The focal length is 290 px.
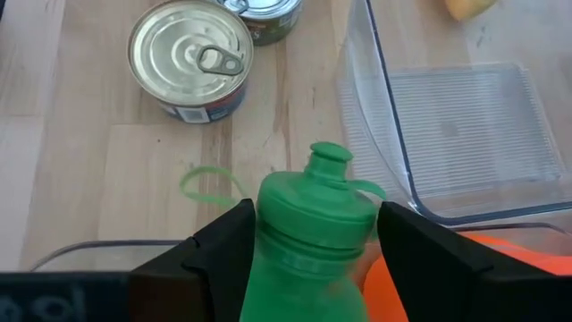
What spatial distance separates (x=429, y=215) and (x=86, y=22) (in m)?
0.311

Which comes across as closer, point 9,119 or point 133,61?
point 133,61

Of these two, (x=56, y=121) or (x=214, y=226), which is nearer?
(x=214, y=226)

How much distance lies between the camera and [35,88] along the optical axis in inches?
8.29

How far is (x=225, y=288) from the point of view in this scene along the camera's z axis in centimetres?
7.1

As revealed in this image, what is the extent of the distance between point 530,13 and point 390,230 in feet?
1.079

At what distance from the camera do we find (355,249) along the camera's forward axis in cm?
10.2

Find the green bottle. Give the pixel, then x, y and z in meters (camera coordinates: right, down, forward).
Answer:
(315, 241), at (0.009, 0.026, 0.099)

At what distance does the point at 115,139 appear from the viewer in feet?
0.691

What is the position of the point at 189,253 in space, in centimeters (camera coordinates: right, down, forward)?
(-2.2, 2.0, 6.5)

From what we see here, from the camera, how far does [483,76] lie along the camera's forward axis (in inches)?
10.33

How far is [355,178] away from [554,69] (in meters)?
0.230

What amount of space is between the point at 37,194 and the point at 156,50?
0.129 meters

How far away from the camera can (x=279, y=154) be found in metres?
0.224

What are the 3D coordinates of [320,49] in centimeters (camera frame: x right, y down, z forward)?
(2.8, -9.7, 24.7)

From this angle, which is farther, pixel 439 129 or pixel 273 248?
pixel 439 129

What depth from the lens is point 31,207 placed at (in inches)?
7.67

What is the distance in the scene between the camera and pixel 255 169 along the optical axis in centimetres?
21.9
